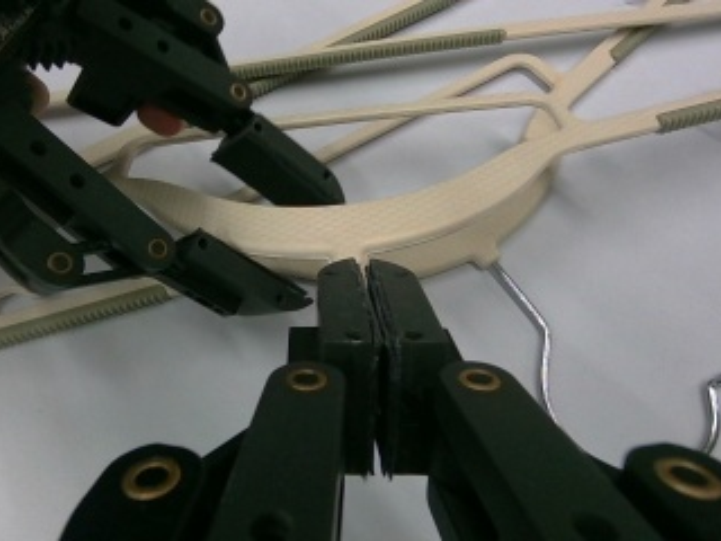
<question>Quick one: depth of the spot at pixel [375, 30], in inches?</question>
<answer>Roughly 9.0 in.</answer>
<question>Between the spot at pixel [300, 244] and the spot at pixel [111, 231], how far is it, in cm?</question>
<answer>Straight line: 4.7 cm.</answer>
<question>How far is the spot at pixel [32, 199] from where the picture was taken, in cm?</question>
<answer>The spot at pixel [32, 199] sits about 10.6 cm away.</answer>
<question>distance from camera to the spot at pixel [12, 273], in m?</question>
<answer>0.102 m or so.</answer>
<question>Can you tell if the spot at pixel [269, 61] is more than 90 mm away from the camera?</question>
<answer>yes</answer>
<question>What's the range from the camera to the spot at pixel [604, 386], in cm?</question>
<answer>14.8 cm.</answer>
